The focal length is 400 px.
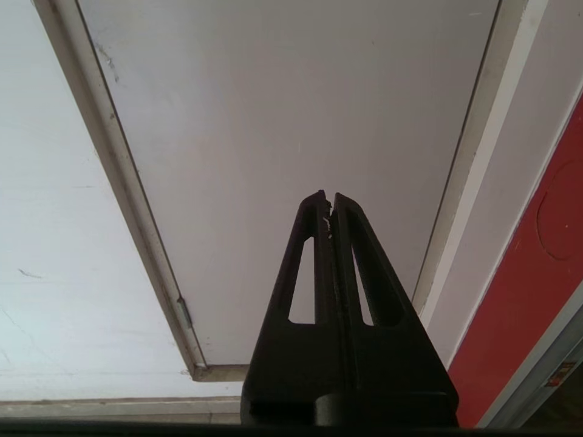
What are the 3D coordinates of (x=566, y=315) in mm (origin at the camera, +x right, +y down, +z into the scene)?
(379, 134, 535)

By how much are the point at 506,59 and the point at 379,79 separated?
165 millimetres

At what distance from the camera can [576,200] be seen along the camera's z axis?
0.519 meters

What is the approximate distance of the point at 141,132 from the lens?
22.77 inches

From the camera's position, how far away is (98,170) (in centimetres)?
58.7

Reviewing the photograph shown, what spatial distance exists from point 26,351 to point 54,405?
0.985ft

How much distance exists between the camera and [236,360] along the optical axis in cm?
103.5

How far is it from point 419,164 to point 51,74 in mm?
527

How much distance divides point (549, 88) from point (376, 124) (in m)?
0.222

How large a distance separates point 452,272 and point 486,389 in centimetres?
25.2

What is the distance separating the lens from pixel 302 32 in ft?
1.610

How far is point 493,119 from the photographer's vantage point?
0.561 m

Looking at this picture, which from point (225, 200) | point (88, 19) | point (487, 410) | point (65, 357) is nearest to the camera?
point (88, 19)

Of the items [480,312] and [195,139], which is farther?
[480,312]

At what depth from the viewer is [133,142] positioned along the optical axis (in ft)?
1.933

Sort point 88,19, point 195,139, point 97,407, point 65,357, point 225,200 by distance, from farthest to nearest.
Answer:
point 97,407 → point 65,357 → point 225,200 → point 195,139 → point 88,19

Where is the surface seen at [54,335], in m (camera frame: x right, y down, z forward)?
(-0.542, 0.269, 0.897)

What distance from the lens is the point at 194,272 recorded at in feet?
2.593

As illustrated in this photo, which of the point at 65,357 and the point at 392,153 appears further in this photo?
the point at 65,357

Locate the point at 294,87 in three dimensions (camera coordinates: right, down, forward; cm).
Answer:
(0.4, -17.8, 53.7)

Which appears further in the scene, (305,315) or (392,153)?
(305,315)

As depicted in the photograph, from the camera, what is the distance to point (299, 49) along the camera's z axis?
504 mm

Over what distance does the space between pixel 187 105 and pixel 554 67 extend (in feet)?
1.567
